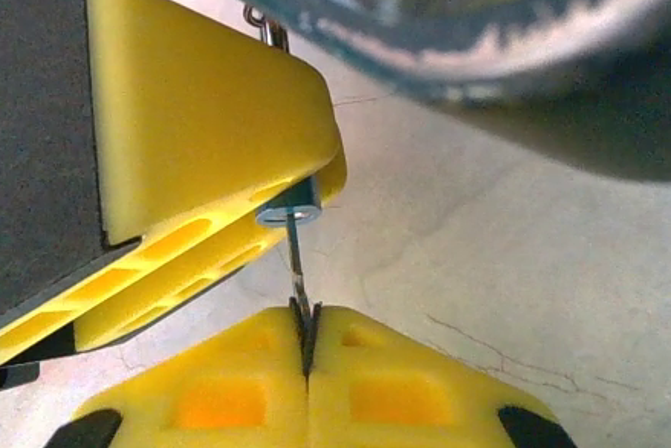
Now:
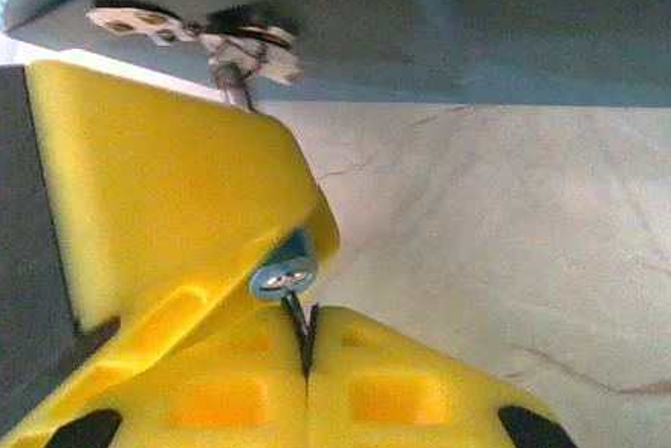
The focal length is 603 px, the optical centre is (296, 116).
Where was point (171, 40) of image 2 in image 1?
moved
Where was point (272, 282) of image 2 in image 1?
moved
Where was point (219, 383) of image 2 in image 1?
moved
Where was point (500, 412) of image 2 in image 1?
on the gripper
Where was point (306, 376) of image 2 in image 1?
on the gripper
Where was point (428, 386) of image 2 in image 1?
on the gripper
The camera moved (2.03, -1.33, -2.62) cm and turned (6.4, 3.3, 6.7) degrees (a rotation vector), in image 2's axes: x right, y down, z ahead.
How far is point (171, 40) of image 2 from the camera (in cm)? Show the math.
Match in image 1: it moved, so can't triangulate
Depth by eye ≈ 10.6 cm
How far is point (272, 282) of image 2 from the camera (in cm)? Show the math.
Match in image 1: it moved, so can't triangulate
Depth by eye ≈ 9.0 cm
